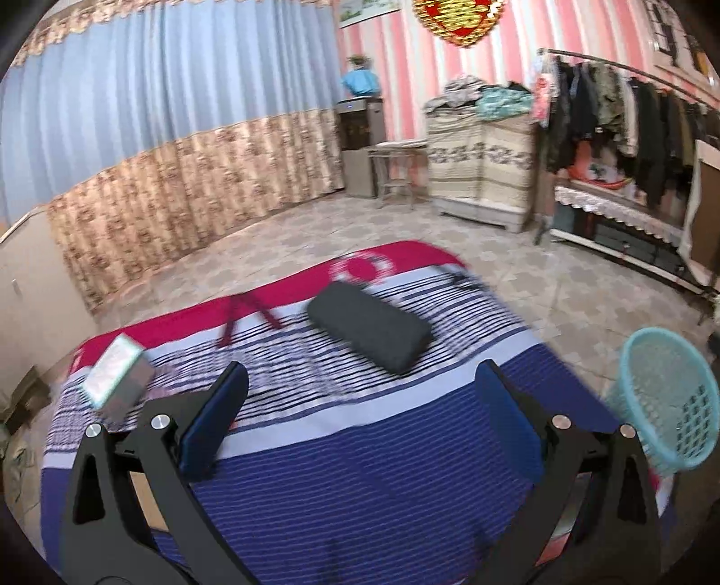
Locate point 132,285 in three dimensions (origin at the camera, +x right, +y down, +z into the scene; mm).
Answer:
(-1800, -13, 1660)

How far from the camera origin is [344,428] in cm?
23.2

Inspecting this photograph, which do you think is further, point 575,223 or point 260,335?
point 575,223

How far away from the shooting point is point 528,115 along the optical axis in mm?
1219

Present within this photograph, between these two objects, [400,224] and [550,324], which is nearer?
[550,324]

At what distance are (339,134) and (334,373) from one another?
2789mm

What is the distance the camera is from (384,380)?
27.7cm

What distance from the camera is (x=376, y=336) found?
30.4 centimetres

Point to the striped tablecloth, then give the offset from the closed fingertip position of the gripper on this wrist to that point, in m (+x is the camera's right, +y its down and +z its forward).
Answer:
(360,472), offset (0.001, 0.119, 0.064)

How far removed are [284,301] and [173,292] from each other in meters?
1.584

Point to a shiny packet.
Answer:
[114, 373]

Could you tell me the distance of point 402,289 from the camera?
37.6cm

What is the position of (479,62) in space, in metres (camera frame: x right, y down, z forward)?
(0.952, -1.792, 1.522)

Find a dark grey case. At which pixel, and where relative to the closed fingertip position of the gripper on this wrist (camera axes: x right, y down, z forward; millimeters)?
[369, 333], offset (11, 17, 178)

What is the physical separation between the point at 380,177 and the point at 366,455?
8.448 ft

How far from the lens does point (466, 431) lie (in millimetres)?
211

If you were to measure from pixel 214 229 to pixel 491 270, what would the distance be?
2.122m

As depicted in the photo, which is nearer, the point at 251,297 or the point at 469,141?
the point at 251,297

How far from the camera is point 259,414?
249 mm

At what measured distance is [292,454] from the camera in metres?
0.213
